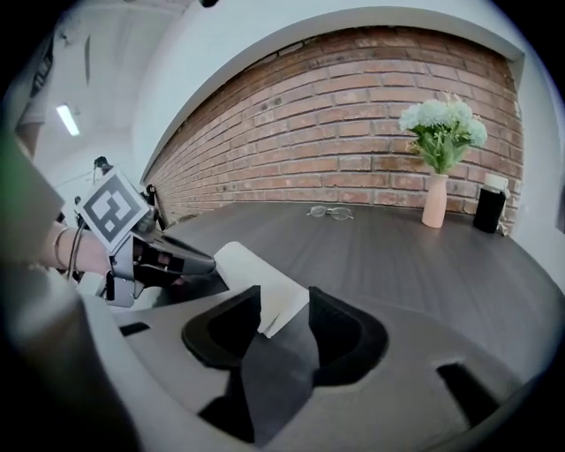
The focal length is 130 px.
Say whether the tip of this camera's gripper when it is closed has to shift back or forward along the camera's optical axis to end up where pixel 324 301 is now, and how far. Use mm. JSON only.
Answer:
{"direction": "back", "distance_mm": 32}

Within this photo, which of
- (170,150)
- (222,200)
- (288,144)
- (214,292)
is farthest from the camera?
(170,150)

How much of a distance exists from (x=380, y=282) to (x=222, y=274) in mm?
220

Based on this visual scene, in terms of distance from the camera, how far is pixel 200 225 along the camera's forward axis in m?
0.442

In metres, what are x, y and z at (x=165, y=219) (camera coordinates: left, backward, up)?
(2.241, -2.044, 0.075)

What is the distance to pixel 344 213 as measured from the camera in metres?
0.358

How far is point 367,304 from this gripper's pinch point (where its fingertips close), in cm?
10.7

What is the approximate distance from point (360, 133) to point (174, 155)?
61.01 inches

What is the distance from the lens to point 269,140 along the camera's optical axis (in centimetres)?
52.1

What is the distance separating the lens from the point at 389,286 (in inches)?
5.18

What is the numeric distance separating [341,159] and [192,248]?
494 millimetres

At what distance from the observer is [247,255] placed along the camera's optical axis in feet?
0.633

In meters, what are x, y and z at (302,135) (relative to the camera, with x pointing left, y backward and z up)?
(-0.071, -0.449, 0.333)

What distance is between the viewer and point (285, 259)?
218mm

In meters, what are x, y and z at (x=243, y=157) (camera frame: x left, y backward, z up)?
(0.206, -0.625, 0.336)

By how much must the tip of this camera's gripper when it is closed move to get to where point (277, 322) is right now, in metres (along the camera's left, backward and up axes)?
(-0.001, -0.004, -0.042)

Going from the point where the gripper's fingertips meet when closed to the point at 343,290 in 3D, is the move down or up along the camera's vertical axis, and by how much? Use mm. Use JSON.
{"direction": "down", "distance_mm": 28}

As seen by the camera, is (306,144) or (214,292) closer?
(214,292)

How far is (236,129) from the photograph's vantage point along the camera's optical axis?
1.900 ft

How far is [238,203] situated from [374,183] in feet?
2.105

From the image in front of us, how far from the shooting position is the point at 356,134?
0.360 metres

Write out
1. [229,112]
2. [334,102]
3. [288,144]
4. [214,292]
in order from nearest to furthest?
[214,292]
[334,102]
[288,144]
[229,112]

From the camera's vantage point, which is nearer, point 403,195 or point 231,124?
point 403,195

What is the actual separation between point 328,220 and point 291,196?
0.264 m

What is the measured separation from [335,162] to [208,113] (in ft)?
2.696

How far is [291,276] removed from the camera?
0.593 feet

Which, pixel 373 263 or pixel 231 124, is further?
pixel 231 124
